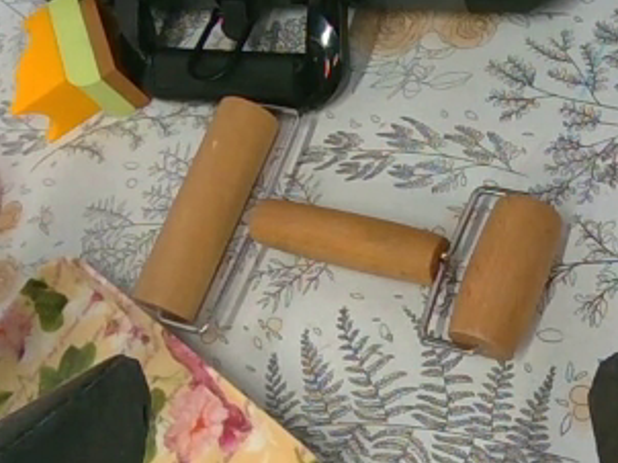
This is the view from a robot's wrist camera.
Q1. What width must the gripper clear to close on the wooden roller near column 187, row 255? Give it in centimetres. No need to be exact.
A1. About 3 centimetres

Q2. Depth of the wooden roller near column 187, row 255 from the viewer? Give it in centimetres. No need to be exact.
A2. About 40 centimetres

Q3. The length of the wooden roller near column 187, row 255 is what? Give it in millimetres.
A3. About 104 millimetres

